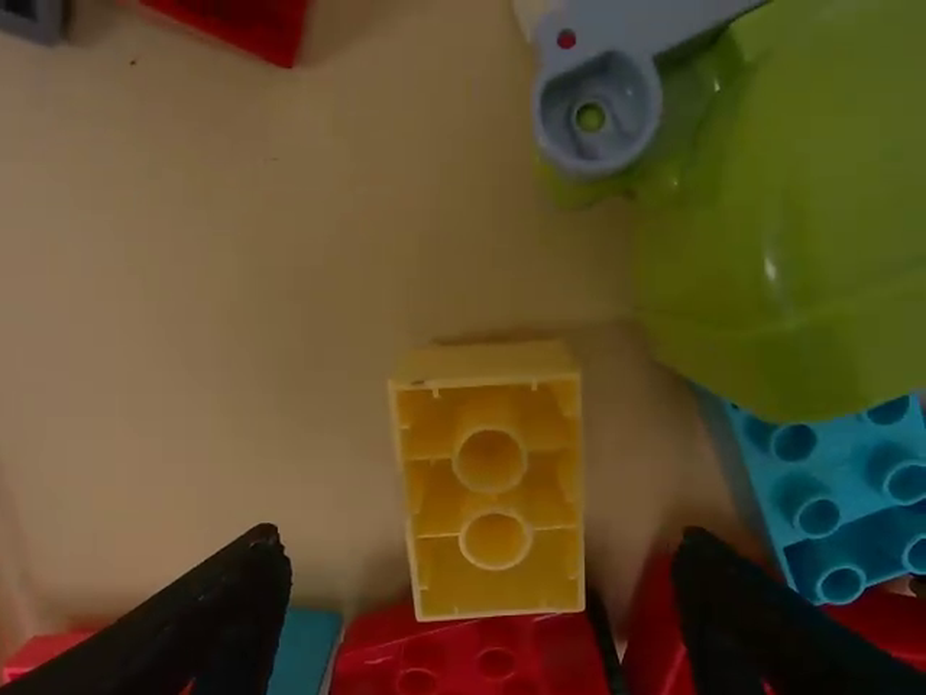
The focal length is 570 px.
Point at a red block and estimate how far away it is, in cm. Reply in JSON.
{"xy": [518, 655], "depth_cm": 11.0}
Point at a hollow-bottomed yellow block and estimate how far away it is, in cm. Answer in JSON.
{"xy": [486, 416], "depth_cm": 9.9}
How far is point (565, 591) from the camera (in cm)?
10.7
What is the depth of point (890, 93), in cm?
5.0
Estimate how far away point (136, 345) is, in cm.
11.7
